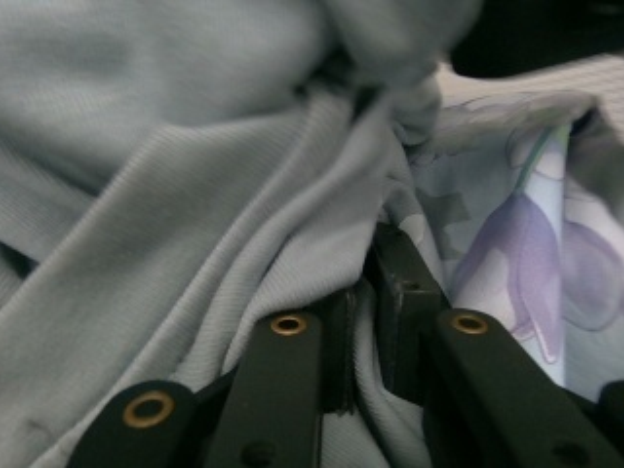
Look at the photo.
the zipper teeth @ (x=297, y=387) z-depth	not in this picture
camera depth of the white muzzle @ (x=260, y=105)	no white muzzle in view
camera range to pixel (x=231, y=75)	3.1 inches
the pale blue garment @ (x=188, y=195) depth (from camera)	3.2 inches
